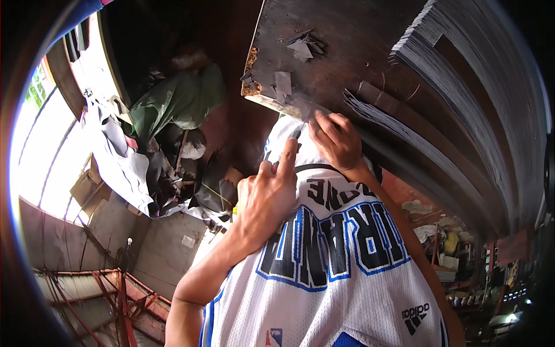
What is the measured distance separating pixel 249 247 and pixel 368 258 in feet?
0.503

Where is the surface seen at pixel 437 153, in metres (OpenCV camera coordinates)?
(0.313, -0.044, 0.270)

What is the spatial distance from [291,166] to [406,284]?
20.6 centimetres

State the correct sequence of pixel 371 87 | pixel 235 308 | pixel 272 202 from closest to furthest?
pixel 235 308 < pixel 272 202 < pixel 371 87

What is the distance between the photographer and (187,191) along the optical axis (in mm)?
2270

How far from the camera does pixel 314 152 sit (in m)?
0.373

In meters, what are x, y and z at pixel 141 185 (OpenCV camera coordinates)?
(-1.255, 0.094, 1.145)

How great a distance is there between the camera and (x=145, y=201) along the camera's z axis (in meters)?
1.232

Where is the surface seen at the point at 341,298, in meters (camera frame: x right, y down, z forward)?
(0.049, 0.112, 0.127)

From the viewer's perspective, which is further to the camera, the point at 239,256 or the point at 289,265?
the point at 239,256

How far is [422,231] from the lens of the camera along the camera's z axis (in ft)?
7.036

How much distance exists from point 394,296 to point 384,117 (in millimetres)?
270

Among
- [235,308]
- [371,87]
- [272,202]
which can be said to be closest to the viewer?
[235,308]

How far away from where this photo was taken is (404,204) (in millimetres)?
1961

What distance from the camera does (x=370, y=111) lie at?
0.268m

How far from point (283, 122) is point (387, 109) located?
302 millimetres

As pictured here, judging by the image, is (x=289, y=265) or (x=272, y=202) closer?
(x=289, y=265)

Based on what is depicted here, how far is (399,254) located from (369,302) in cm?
6.9

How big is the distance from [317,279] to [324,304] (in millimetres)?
43

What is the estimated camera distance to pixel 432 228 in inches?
77.00

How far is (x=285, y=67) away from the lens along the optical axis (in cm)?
27.5

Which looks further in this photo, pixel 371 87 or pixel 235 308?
pixel 371 87

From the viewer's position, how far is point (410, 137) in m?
0.274
